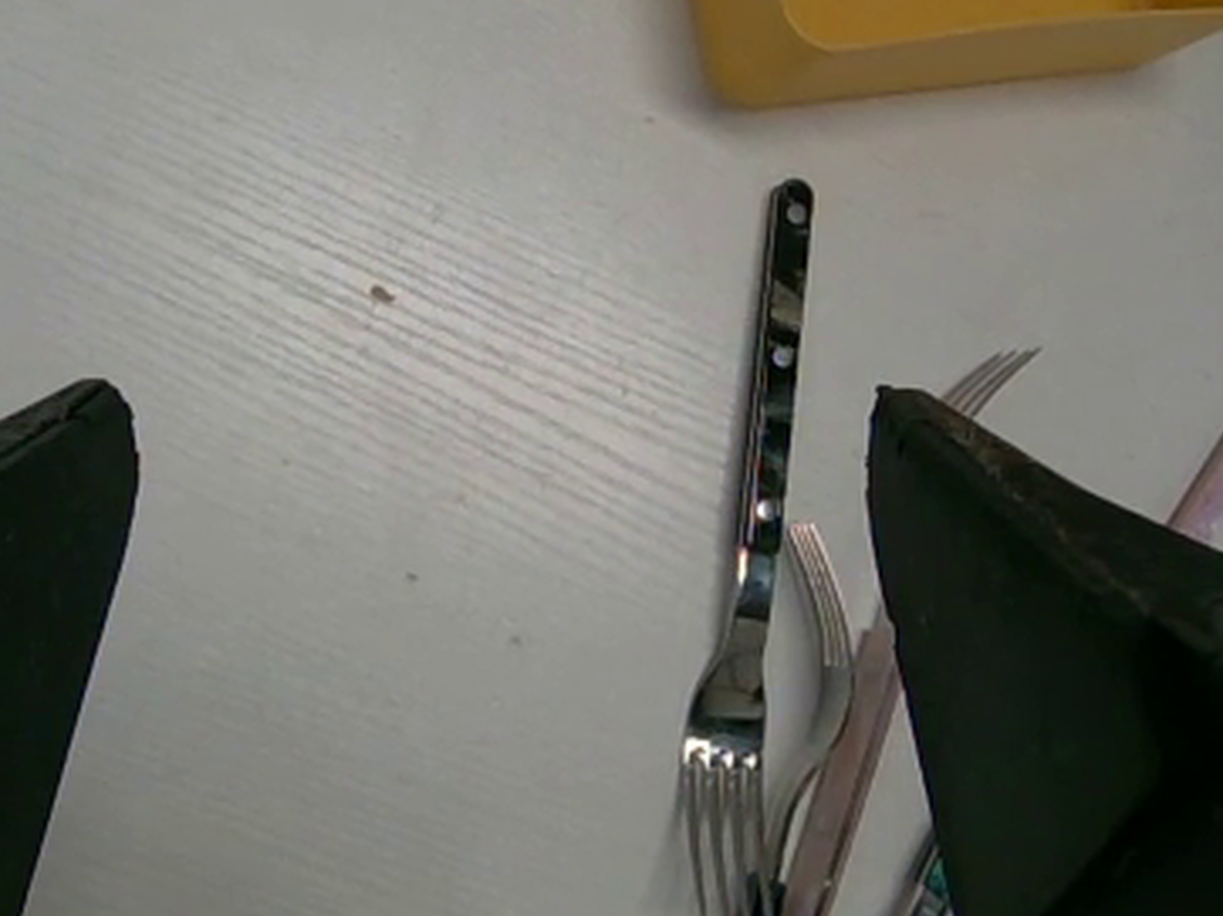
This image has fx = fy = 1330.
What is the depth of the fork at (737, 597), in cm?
38.7
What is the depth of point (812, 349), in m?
0.411
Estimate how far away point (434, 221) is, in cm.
38.8
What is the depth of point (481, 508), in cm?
37.4
